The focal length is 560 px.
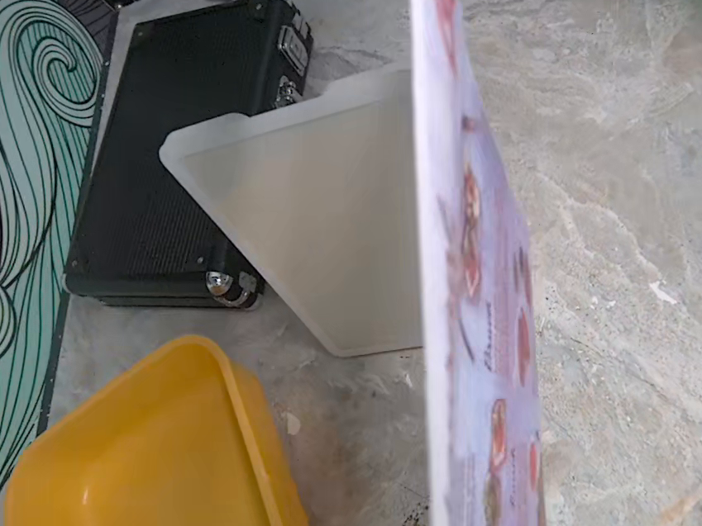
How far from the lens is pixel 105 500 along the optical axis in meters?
0.566

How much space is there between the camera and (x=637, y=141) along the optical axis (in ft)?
1.387

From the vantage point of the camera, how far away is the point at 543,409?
38.8 cm

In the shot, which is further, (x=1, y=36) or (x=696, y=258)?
(x=1, y=36)

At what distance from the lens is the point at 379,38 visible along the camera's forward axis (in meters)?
0.602

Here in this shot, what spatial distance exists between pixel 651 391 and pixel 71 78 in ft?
2.551

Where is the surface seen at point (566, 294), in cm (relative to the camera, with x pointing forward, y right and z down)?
(40.9, 16.7, 2.3)

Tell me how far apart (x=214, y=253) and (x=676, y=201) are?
38.3cm

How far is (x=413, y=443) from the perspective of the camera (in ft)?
1.412

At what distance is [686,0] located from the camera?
0.443m

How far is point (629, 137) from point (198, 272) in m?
0.380

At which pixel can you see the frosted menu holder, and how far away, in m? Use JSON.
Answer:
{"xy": [311, 220], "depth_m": 0.361}

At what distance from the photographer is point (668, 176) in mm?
401

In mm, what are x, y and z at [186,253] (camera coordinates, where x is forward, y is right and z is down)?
(535, -143, -5)

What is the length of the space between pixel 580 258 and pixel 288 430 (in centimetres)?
28.2

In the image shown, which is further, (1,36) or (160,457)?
(1,36)

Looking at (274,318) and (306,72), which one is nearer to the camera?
(274,318)

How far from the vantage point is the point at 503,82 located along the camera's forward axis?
20.01 inches
